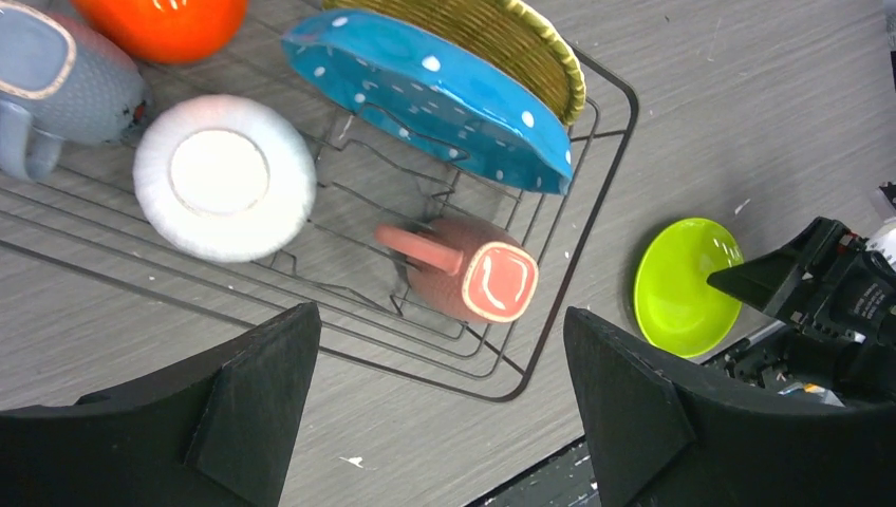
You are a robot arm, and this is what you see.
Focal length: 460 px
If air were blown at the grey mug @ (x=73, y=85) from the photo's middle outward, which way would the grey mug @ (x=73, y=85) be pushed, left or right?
left
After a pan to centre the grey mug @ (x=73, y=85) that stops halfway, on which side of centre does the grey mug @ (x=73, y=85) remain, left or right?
left
